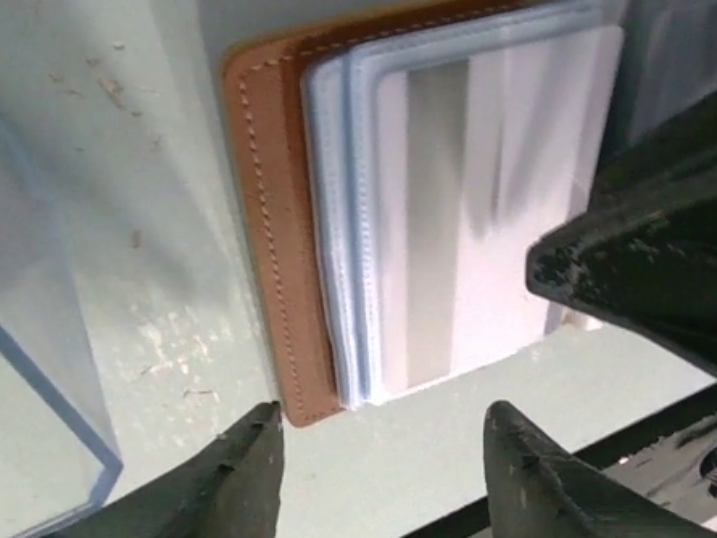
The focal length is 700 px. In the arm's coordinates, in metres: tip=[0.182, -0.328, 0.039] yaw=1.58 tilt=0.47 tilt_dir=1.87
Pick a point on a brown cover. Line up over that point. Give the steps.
Brown cover: pixel (265, 66)
Going straight down, the gripper lands at: (332, 343)
Offset right in the picture ≈ -0.007 m
Offset up in the picture ≈ 0.068 m
Picture right, in the arm's axes = (cos(yaw), sin(yaw)) = (cos(1.58), sin(1.58)) = (-0.009, 1.000)
Picture up, in the arm's axes = (-sin(yaw), cos(yaw)) = (-1.000, -0.009)
Move = offset right × picture right + offset up × picture up = -0.007 × (-0.009, 1.000) + 0.068 × (-1.000, -0.009) = (-0.068, -0.008) m
Target = tip + move = (0.182, -0.328) + (-0.068, -0.008) = (0.114, -0.336) m
Distance to move = √((-0.068)² + (-0.008)²) = 0.068 m
Lined up already (within 0.02 m)? 0.068 ≥ 0.02, so no
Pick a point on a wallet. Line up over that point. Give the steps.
Wallet: pixel (426, 118)
Going straight down, the gripper lands at: (332, 343)
Offset right in the picture ≈ 0.022 m
Offset up in the picture ≈ 0.055 m
Picture right, in the arm's axes = (cos(yaw), sin(yaw)) = (cos(1.58), sin(1.58)) = (-0.009, 1.000)
Picture up, in the arm's axes = (-sin(yaw), cos(yaw)) = (-1.000, -0.009)
Move = offset right × picture right + offset up × picture up = 0.022 × (-0.009, 1.000) + 0.055 × (-1.000, -0.009) = (-0.055, 0.022) m
Target = tip + move = (0.182, -0.328) + (-0.055, 0.022) = (0.127, -0.306) m
Distance to move = √((-0.055)² + 0.022²) = 0.059 m
Lined up already (within 0.02 m)? 0.059 ≥ 0.02, so no
